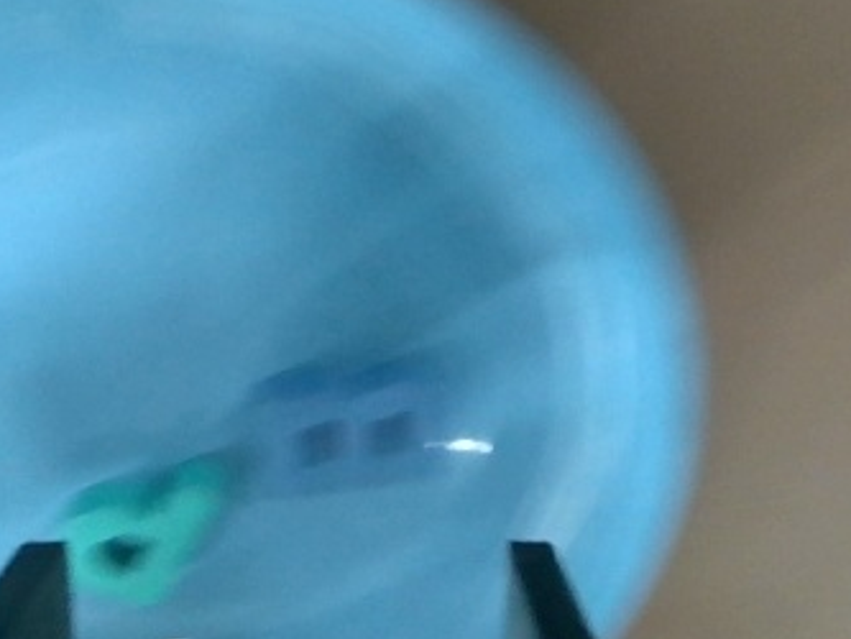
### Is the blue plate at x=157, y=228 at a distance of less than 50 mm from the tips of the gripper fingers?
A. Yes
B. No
B

